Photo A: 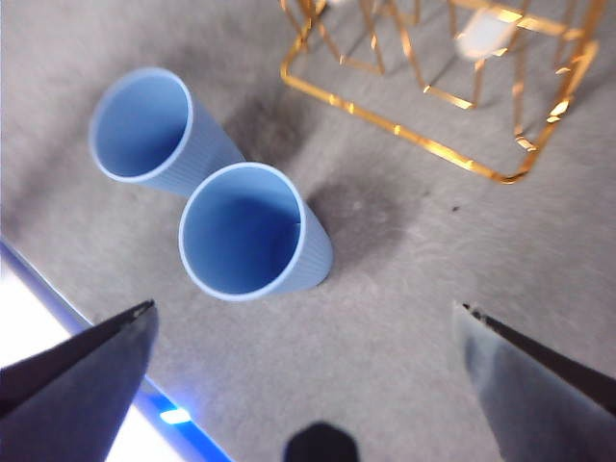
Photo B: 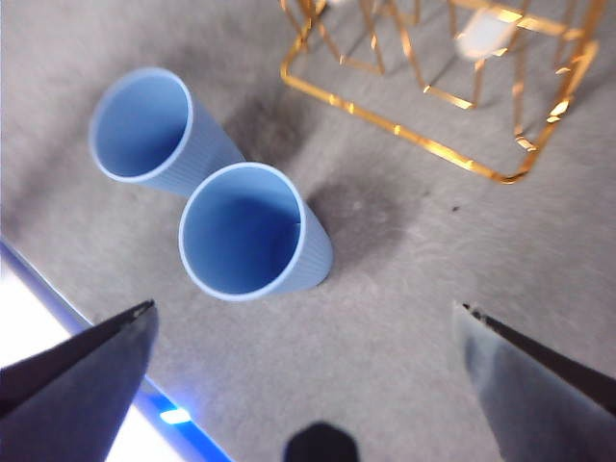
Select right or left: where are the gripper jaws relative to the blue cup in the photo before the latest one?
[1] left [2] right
2
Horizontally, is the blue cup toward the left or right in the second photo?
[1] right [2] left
2
